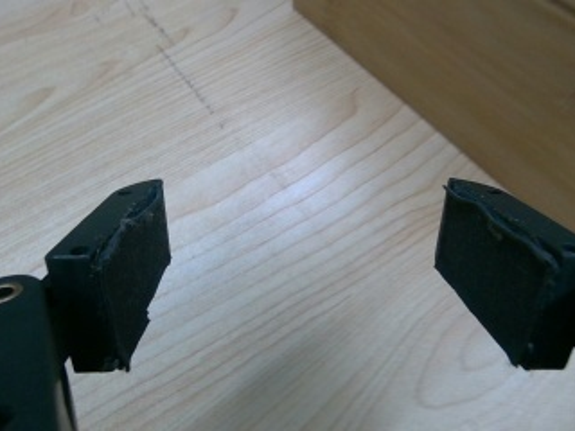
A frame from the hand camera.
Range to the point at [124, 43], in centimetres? Around 22.1 cm.
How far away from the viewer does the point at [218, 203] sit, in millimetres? Around 172 mm.
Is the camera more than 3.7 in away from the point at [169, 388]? Yep.
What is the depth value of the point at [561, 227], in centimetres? Around 8.0 cm.
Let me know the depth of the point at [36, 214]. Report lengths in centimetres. Around 16.8 cm.
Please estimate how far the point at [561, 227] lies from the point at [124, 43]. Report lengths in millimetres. Around 229 mm.
